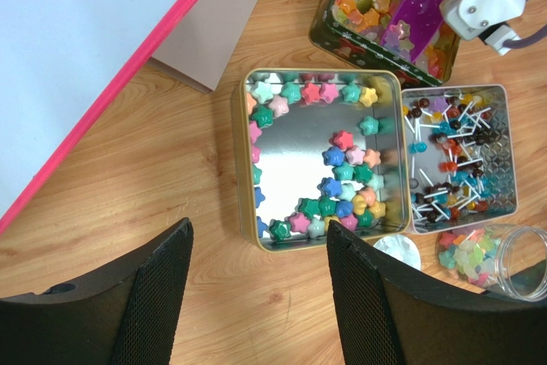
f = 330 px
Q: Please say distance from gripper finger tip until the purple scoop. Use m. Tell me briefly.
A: Estimated at 0.409 m.
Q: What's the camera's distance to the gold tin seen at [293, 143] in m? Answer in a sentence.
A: The gold tin seen at [293, 143] sits about 0.388 m away.
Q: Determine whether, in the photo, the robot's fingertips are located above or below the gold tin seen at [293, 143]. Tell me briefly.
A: The robot's fingertips appear below the gold tin seen at [293, 143] in the photo.
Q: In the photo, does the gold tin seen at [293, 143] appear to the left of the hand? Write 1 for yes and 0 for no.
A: 0
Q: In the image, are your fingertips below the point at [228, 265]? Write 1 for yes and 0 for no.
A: 0.
